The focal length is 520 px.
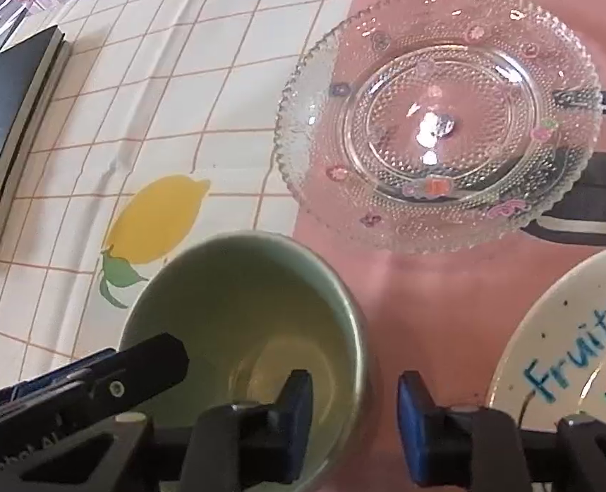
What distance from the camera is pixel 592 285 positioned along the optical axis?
0.168m

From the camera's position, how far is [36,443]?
0.354 ft

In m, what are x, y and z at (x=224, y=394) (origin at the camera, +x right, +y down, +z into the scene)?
(-0.028, 0.051, 0.178)

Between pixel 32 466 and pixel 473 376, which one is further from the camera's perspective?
pixel 473 376

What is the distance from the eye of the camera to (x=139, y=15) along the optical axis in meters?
0.381

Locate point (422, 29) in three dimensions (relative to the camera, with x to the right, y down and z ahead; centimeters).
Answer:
(5.8, -11.0, 24.8)

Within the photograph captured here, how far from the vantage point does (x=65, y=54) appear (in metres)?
0.398

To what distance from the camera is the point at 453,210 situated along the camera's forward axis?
20.7cm

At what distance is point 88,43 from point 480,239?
363 millimetres

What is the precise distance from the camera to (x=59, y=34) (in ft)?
1.300

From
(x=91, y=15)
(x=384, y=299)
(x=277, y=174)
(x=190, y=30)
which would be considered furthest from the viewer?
(x=91, y=15)

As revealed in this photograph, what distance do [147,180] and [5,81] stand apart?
0.224 metres

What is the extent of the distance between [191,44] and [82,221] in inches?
5.34

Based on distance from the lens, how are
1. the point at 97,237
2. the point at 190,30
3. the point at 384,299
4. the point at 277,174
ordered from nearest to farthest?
the point at 384,299, the point at 277,174, the point at 97,237, the point at 190,30

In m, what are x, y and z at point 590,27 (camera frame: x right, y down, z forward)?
(0.139, -0.110, 0.219)

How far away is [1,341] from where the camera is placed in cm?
30.4

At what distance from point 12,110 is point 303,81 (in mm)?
256

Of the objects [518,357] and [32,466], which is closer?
[32,466]

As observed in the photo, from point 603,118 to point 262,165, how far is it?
0.536 ft

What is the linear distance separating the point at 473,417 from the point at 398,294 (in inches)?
4.66

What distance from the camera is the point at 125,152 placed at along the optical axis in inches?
12.31

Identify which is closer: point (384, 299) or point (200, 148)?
point (384, 299)

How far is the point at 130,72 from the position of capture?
1.143 feet
